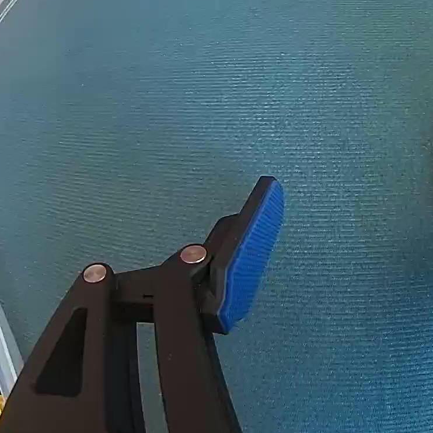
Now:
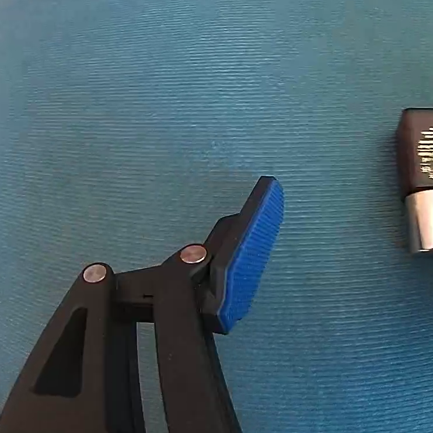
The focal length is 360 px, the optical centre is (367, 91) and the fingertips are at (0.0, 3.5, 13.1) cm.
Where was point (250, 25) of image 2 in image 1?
[292, 23]
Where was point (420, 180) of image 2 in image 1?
out of view
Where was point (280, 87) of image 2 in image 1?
[317, 83]
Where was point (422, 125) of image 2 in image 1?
out of view
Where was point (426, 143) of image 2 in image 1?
out of view
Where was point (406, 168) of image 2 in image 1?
out of view
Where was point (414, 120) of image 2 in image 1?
out of view
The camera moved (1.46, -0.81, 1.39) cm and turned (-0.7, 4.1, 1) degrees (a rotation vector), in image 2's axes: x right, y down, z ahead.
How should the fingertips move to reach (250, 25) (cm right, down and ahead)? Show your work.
Match in image 1: (292, 23)
Lens distortion: too large to triangulate
Estimated depth ≈ 19.9 cm
Right of the camera ≈ -6.8 cm
Down from the camera ≈ -3.8 cm
Offset = (right, down, depth) - fingertips = (-6.8, -3.8, 19.9) - (0.0, 3.5, 13.1) = (-6.8, -7.3, 6.8) cm
Between the fingers? no
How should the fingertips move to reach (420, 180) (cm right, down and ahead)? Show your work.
Match in image 1: out of view, so can't triangulate
Estimated depth ≈ 12.8 cm
Right of the camera ≈ 2.0 cm
Down from the camera ≈ 3.3 cm
Offset = (right, down, depth) - fingertips = (2.0, 3.3, 12.8) - (0.0, 3.5, 13.1) = (2.0, -0.2, -0.3) cm
Between the fingers? yes
